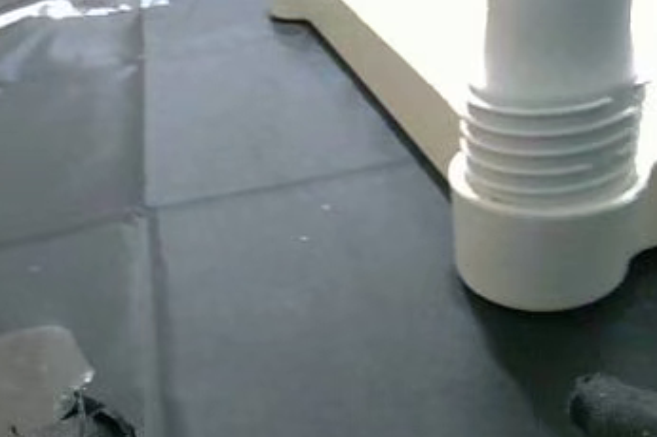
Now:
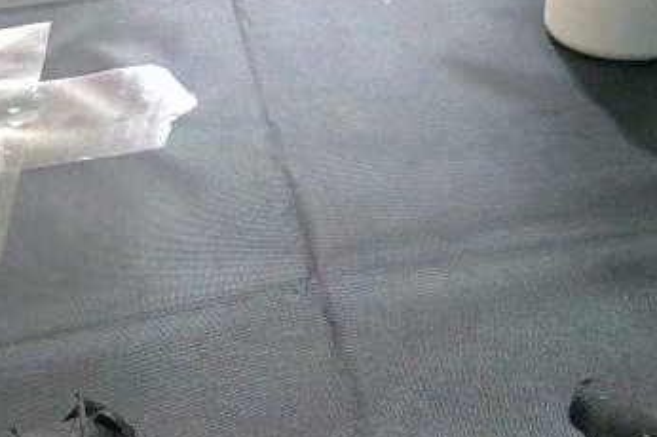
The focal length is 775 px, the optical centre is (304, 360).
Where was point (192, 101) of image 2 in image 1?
[88, 373]
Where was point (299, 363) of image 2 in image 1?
out of view
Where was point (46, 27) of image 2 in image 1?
out of view
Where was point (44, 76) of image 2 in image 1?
out of view
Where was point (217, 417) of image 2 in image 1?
out of view
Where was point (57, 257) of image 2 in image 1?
out of view
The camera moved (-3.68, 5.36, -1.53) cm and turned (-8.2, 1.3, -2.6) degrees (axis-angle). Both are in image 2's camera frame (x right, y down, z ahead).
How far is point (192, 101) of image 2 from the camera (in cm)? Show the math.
Same point in image 1: (88, 373)
Lens distortion: small
Corrected for the turn = (88, 373) rotated by (8.2, -1.3, 2.6) degrees = (69, 251)
Parallax in y = 251 - 101 = 150 px
Pixels from centre = 251 - 360 = -109 px
Depth = (focal length × move down - pixels from centre × move ahead) / parallax = (775 × 5.36 - (-109) × (-1.53)) / 150 = (4154 - 166.77) / 150 = 3987.23 / 150 = 26.6 cm
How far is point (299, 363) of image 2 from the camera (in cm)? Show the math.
Same point in image 1: out of view, so can't triangulate
Depth ≈ 17.9 cm
